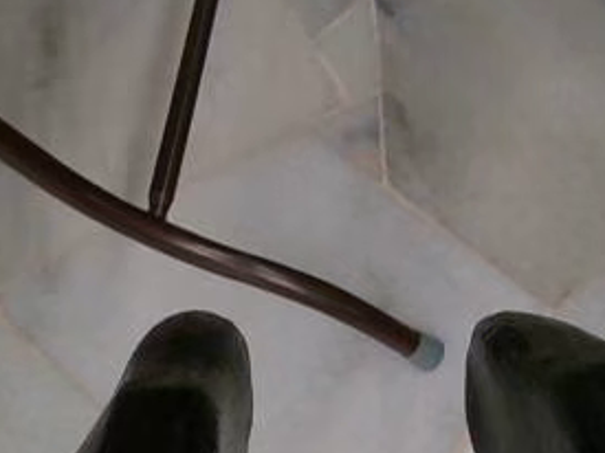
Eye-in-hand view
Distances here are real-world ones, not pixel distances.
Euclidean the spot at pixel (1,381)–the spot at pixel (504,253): 0.419 metres
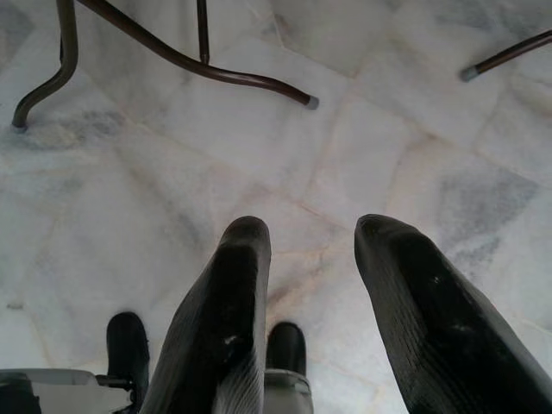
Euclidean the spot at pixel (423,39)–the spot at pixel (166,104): 0.587 metres
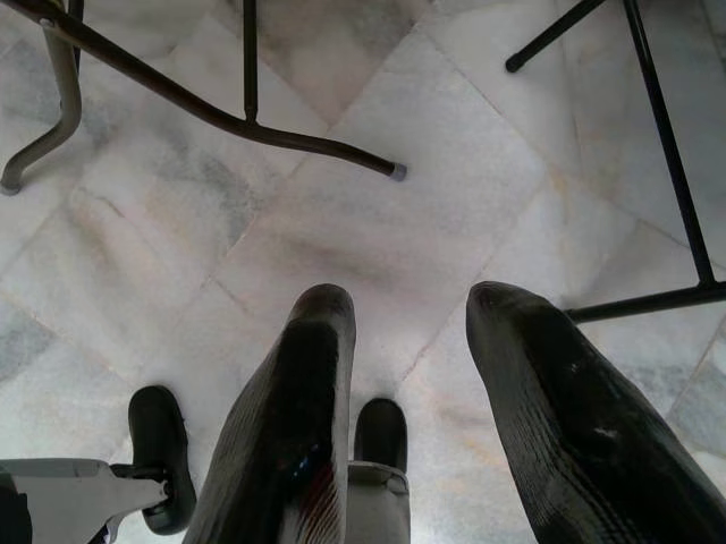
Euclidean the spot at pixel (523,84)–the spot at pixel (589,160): 0.164 metres
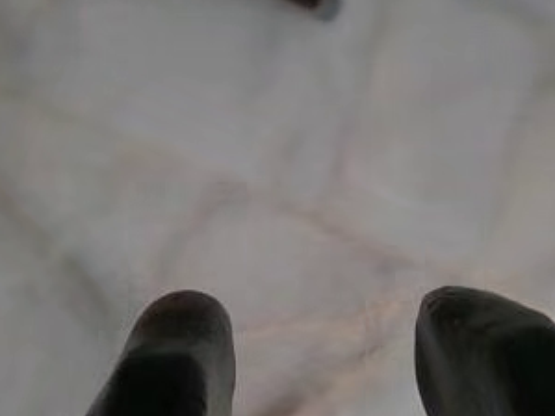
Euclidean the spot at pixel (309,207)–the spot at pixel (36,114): 0.311 metres
